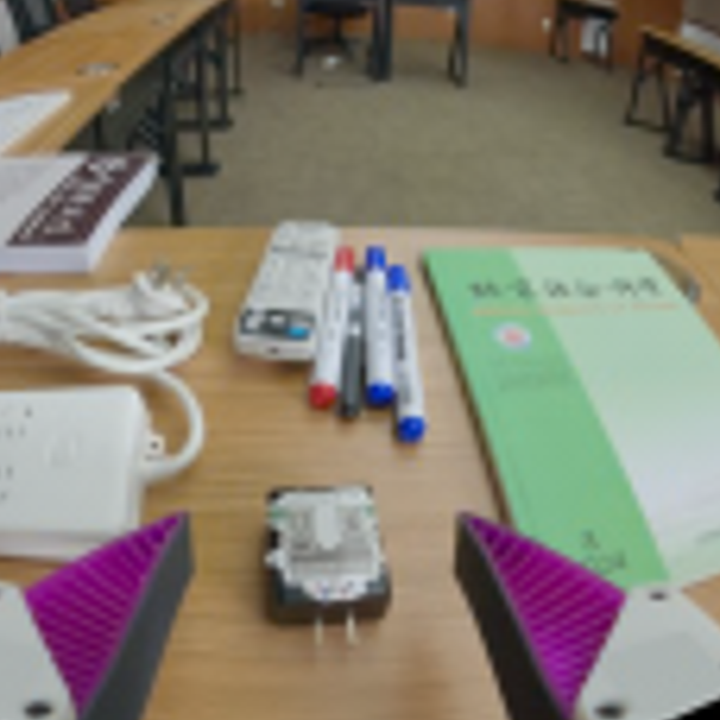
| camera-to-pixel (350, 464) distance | 275 mm |
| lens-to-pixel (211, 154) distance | 2378 mm |
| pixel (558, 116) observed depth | 3251 mm |
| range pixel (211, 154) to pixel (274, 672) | 2520 mm |
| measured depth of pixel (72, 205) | 409 mm |
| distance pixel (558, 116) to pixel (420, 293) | 3503 mm |
